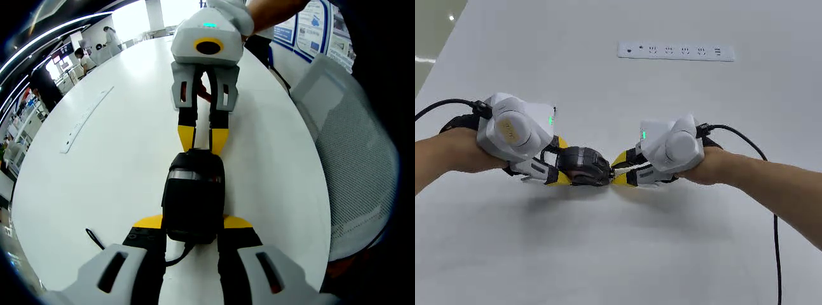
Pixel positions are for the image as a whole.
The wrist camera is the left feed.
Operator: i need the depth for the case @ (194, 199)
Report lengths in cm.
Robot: Looks like 8.0 centimeters.
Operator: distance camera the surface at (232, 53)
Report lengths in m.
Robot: Around 0.106 meters.
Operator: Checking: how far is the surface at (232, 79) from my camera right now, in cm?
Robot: It's roughly 14.4 centimeters from the lens.
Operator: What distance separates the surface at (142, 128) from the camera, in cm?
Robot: I'd estimate 23.3 centimeters.
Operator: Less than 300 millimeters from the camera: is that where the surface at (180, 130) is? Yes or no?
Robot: Yes.
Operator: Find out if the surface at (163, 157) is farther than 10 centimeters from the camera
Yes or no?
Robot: Yes.
